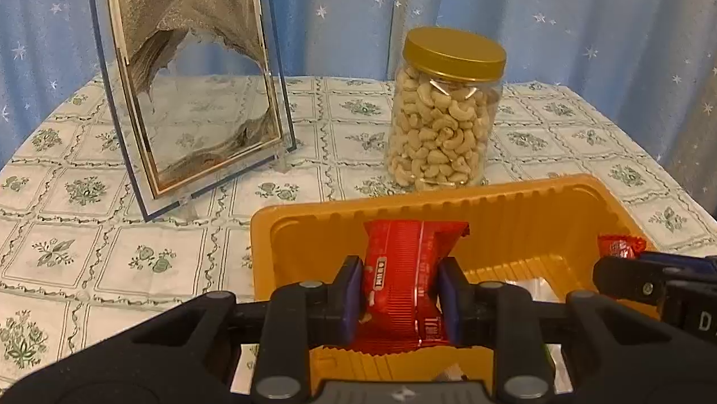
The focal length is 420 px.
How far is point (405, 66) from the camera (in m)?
0.370
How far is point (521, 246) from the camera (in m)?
0.327
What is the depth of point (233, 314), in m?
0.088
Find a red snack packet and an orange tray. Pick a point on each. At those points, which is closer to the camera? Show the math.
Red snack packet: pixel (408, 275), depth ≈ 14.0 cm
Orange tray: pixel (532, 195), depth ≈ 30.9 cm
Compare the depths: 14.0 < 30.9
Closer: red snack packet
